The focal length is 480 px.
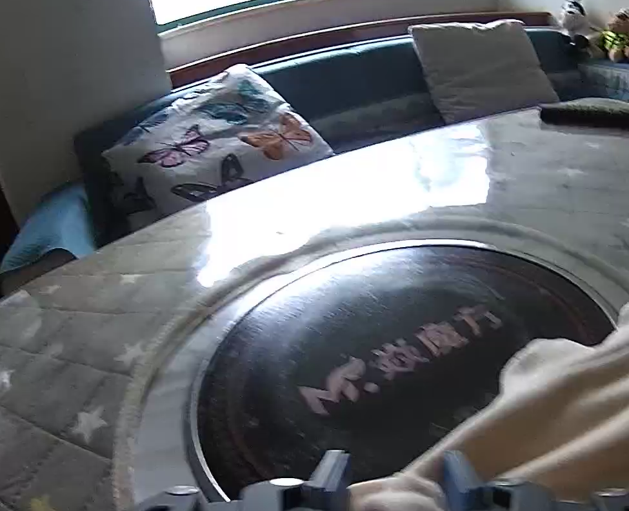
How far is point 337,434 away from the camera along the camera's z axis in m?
0.202

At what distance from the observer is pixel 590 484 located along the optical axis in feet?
0.387

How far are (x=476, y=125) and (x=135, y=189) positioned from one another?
1137 mm

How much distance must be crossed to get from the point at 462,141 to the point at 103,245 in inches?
48.28

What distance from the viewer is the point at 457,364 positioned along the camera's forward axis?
223mm

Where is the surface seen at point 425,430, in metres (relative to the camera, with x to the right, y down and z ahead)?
(0.047, 0.075, 0.192)

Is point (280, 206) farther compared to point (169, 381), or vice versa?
point (280, 206)

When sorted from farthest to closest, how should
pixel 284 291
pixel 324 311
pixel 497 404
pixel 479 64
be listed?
pixel 479 64
pixel 284 291
pixel 324 311
pixel 497 404

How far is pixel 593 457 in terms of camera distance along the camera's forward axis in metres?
0.122

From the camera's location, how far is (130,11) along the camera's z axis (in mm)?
1578

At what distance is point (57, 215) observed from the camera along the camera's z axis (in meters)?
1.236

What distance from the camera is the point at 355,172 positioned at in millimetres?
489

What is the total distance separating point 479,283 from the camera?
27.9 cm

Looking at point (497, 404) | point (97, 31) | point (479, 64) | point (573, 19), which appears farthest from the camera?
point (573, 19)

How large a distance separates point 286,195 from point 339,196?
0.194 ft

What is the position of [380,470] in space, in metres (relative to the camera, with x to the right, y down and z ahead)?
(0.026, 0.086, 0.179)

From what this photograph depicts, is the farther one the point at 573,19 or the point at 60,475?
the point at 573,19

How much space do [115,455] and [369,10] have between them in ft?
8.811

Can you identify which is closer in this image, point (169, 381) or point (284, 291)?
point (169, 381)

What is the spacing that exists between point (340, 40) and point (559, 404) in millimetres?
2312

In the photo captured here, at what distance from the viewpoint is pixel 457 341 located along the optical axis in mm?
238

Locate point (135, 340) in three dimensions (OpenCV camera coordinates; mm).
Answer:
(-122, 52, 306)

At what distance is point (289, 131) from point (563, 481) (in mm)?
1499
